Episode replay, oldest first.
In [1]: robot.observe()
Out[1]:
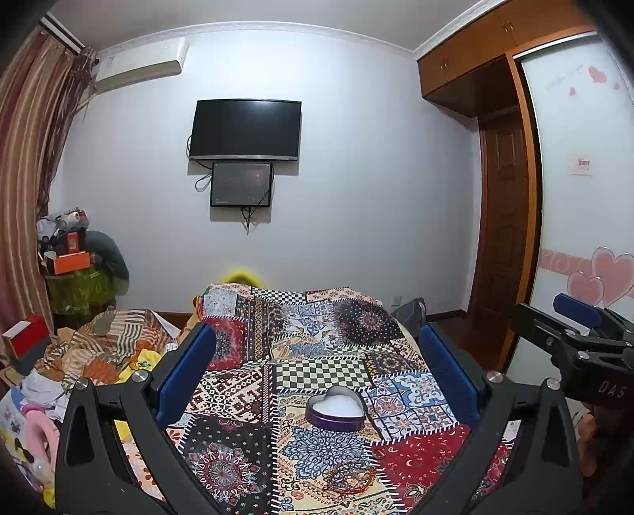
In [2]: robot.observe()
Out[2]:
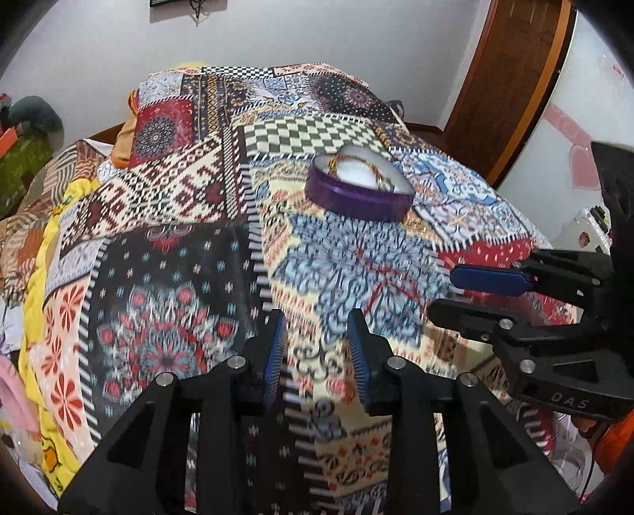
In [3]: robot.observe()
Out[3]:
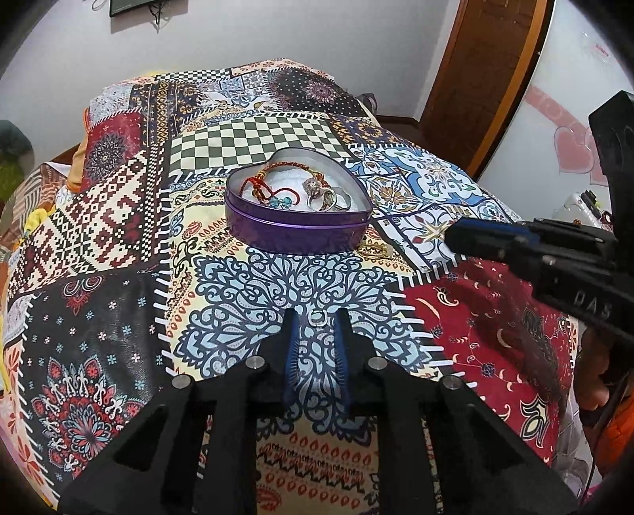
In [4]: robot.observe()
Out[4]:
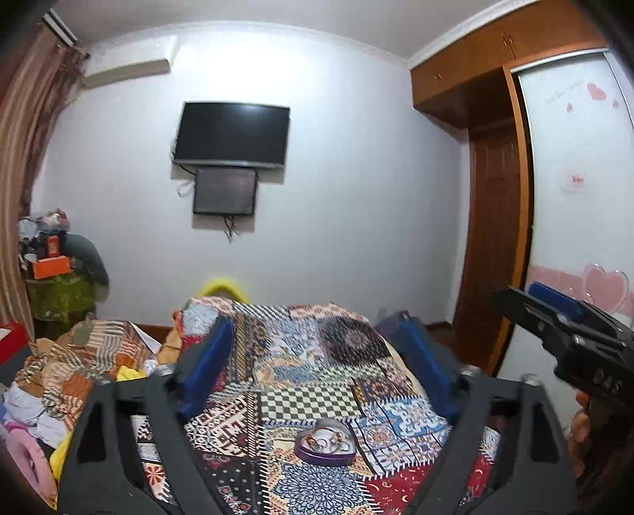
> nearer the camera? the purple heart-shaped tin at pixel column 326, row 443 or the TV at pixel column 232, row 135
the purple heart-shaped tin
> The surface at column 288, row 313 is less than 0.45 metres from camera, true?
no
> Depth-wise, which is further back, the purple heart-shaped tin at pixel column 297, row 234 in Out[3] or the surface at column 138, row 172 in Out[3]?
the surface at column 138, row 172 in Out[3]
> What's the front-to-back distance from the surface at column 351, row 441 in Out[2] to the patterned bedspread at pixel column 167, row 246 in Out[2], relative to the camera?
0.07 metres
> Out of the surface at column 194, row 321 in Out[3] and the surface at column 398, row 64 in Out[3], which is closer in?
the surface at column 194, row 321 in Out[3]
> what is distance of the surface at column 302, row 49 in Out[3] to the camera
1.07 metres
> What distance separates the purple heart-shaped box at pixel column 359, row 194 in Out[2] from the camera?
0.20 metres
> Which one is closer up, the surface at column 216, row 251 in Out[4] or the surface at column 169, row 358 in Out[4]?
the surface at column 169, row 358 in Out[4]
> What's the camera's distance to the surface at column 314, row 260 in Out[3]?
0.16 metres
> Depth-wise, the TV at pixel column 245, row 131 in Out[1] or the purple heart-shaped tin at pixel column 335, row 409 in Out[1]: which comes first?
the purple heart-shaped tin
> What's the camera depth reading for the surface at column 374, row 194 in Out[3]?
0.24 metres
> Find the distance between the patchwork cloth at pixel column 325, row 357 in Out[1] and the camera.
0.54 metres
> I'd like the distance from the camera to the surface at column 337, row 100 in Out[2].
0.61 metres
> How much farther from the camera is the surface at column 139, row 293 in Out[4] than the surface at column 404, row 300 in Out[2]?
1.19 metres
